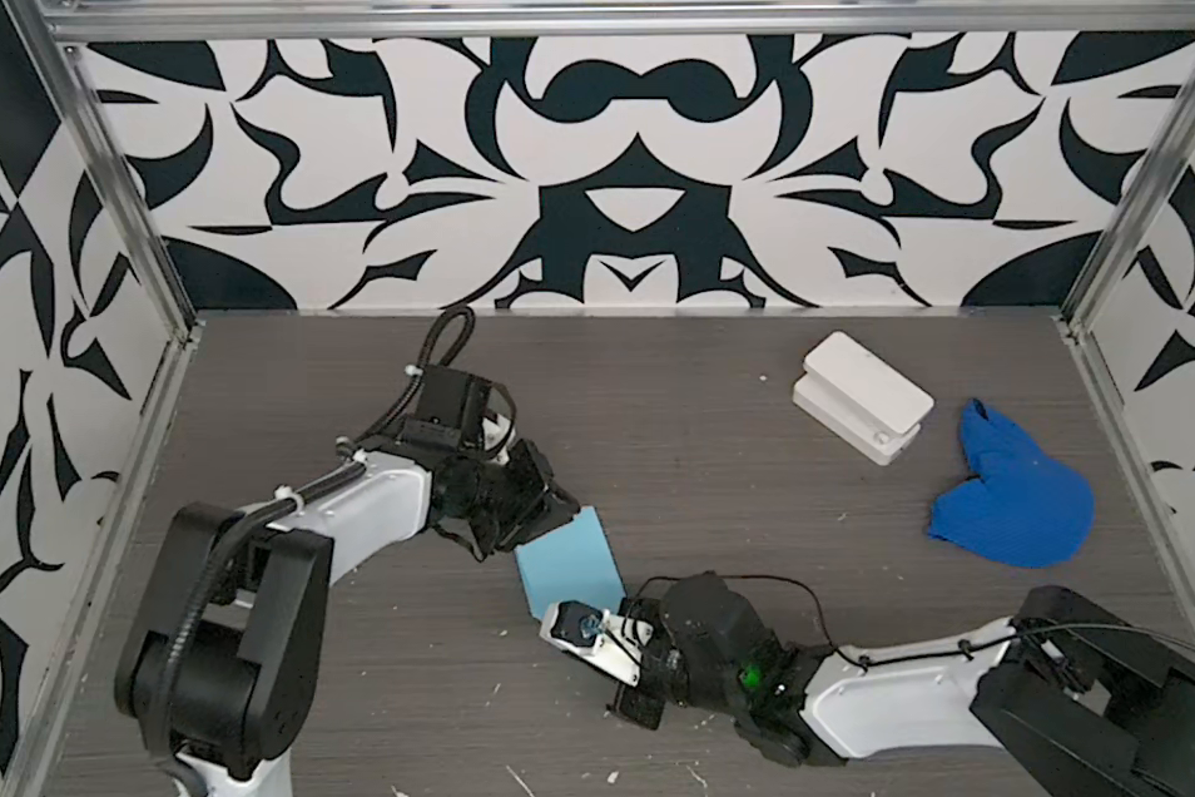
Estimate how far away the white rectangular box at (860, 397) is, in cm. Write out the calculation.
Physical size ≈ 15.7 cm
Edge pixels: (801, 358), (919, 436)
Size in the image = √((919 - 801)² + (436 - 358)²) = 141 px
Focal length ≈ 950 px
Depth = focal length × physical size / size in the image = 950 × 15.7 / 141 = 105.8 cm
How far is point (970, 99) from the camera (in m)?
1.060
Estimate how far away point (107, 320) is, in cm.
110.9
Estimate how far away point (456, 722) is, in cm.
89.8
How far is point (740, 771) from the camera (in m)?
0.874
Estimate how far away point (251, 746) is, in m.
0.512
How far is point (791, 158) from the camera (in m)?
1.123
